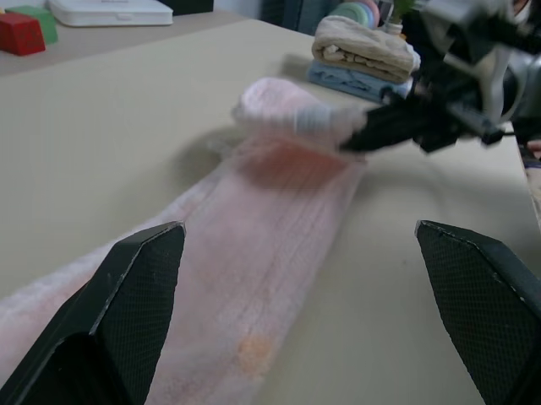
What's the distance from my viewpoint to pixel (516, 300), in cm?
6.0 centimeters
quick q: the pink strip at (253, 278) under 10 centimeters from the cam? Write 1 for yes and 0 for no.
0
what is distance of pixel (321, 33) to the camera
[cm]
51.5 centimeters
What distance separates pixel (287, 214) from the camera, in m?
0.263 meters
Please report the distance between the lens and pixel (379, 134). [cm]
26.3 centimeters
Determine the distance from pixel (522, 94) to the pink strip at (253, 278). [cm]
26.1 centimeters
